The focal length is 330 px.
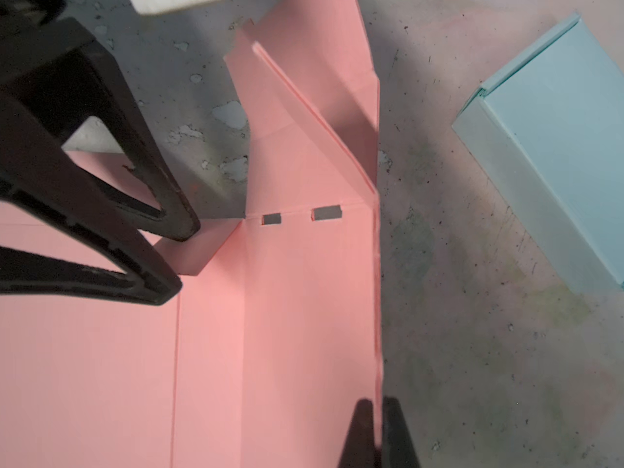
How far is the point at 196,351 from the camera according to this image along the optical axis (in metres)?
0.187

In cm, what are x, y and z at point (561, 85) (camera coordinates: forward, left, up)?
(19.3, -16.7, 9.3)

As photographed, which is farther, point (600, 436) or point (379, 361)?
point (600, 436)

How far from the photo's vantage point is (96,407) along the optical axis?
0.188 m

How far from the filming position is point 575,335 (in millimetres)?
212

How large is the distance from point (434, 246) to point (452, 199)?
36mm

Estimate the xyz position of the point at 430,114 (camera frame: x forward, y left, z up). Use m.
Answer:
(0.234, -0.090, 0.084)

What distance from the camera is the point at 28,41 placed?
11.6 cm

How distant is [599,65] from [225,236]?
0.266m

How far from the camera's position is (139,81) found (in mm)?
235

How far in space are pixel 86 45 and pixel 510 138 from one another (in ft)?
0.697

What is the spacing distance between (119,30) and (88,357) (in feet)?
0.618

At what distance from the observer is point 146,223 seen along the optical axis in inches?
6.88

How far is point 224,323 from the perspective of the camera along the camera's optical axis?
0.611 feet

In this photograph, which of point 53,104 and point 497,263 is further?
point 497,263

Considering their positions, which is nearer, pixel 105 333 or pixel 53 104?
pixel 53 104

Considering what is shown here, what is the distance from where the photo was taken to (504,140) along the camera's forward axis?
19.5 cm

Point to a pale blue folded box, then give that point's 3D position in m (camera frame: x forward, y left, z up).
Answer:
(582,149), at (0.186, -0.176, 0.052)
